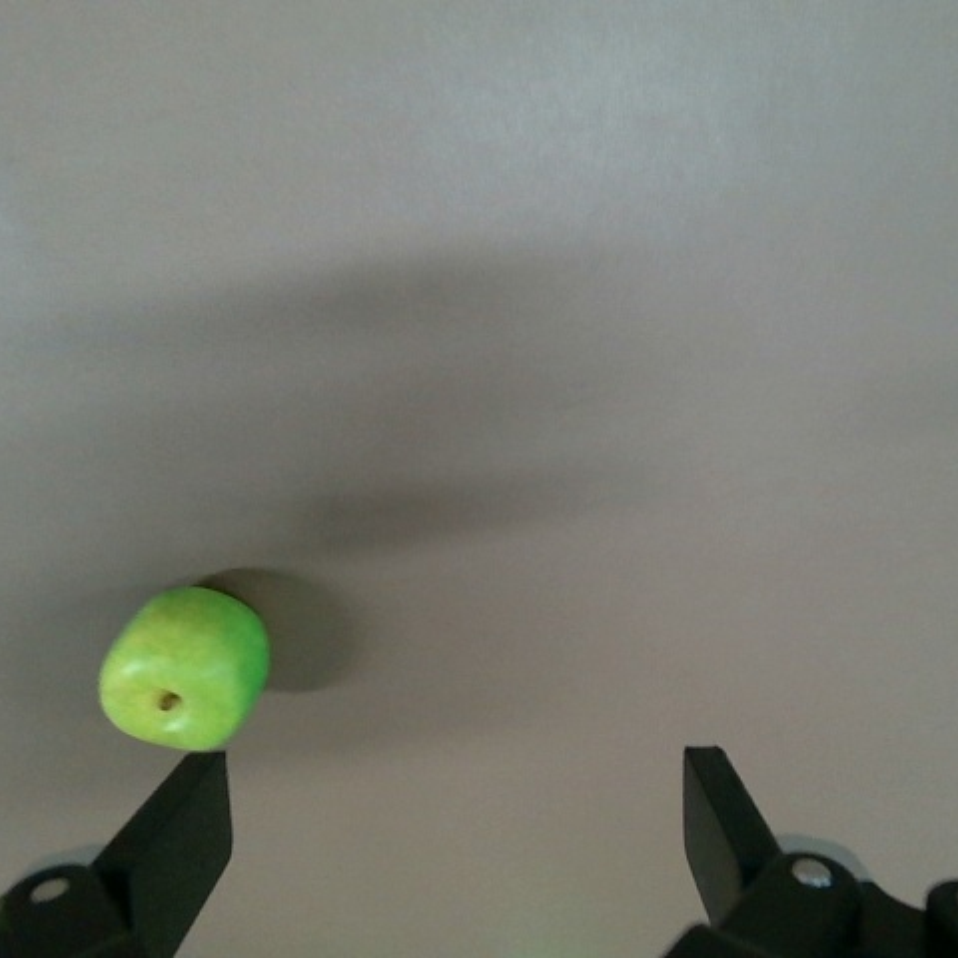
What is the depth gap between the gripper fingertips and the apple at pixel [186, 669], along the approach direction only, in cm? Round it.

Around 21cm forward.

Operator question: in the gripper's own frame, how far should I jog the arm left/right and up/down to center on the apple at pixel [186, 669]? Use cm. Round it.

The gripper should go 14cm to the left and 6cm down.

